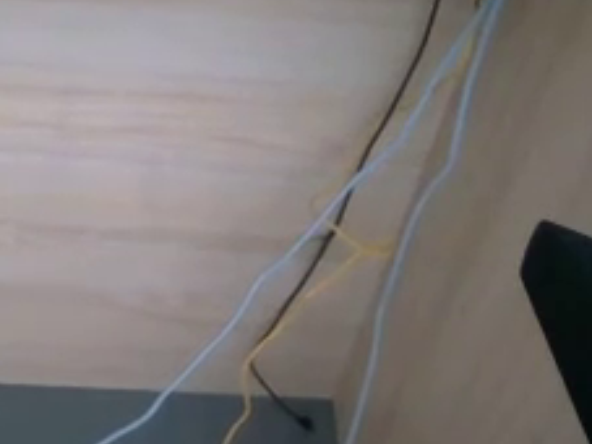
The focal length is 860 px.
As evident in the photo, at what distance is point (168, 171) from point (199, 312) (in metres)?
0.24

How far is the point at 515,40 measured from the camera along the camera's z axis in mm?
849

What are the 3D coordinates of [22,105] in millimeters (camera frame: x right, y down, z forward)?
(-288, -123, 900)

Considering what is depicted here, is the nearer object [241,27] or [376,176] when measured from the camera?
[241,27]

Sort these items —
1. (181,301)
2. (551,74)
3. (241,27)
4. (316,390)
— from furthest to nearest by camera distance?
(316,390)
(181,301)
(241,27)
(551,74)

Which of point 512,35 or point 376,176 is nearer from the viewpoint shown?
point 512,35

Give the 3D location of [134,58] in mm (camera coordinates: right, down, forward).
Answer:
(-164, -164, 885)

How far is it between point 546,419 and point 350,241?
37.9 cm

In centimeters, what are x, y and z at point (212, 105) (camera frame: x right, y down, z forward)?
(-8.9, -12.1, 93.4)

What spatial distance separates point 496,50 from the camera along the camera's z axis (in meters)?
0.88

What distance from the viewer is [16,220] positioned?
3.292ft

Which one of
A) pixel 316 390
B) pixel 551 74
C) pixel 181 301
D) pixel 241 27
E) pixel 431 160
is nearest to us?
pixel 551 74

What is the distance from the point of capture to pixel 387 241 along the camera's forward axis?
1.08 meters

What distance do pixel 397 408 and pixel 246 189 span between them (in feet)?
1.02

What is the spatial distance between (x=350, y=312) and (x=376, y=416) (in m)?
0.14

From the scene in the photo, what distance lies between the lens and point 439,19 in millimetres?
893

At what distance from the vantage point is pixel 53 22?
2.771ft

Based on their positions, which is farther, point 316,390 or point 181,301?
point 316,390

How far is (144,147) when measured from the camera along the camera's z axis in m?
0.96

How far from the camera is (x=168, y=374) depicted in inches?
48.16

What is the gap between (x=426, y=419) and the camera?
38.30 inches

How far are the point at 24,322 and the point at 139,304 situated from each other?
0.16 metres
